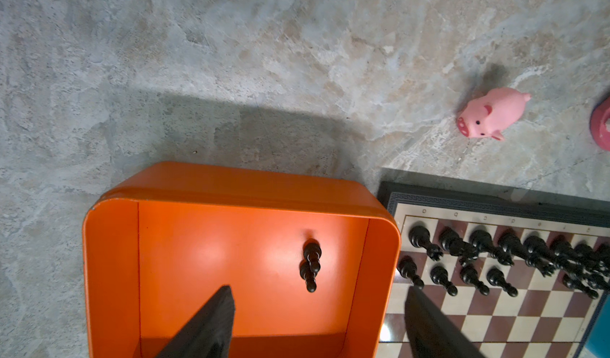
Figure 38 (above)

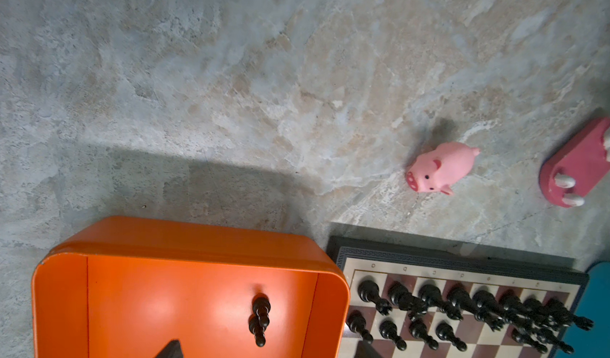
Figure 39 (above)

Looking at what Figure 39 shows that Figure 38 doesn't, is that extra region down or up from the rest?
Up
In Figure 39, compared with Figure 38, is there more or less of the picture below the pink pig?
Less
